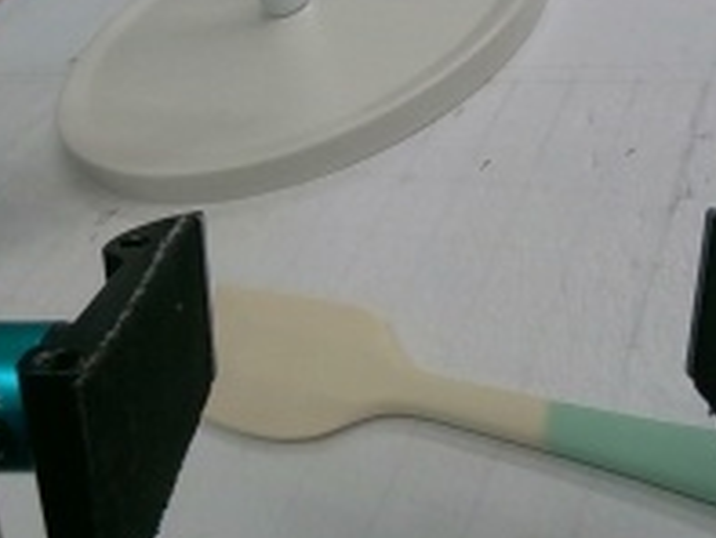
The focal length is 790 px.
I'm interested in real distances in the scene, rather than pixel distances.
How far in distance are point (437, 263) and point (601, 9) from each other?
121 mm

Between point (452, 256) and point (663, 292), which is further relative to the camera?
point (452, 256)

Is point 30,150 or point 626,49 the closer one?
point 626,49

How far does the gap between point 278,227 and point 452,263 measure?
6.1 centimetres

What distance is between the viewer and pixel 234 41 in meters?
0.31

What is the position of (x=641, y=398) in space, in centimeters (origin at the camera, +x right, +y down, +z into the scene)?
(5.9, 2.7, 16.4)

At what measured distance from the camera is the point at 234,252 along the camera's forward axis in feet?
0.79

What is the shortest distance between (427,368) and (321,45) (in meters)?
0.15

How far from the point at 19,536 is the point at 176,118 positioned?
0.15 meters

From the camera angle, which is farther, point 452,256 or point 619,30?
point 619,30

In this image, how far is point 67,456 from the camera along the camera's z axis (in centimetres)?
6.9

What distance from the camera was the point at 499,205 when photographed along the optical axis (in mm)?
216

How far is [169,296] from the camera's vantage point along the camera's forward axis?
0.298 feet

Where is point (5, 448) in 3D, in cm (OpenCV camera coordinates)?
(-3.3, 1.7, 7.4)

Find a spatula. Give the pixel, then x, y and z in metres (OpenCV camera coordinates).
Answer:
[328,387], at (-0.007, 0.028, 0.192)

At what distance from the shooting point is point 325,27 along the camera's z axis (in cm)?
29.7

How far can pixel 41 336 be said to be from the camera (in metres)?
0.08

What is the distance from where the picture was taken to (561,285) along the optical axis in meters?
0.19
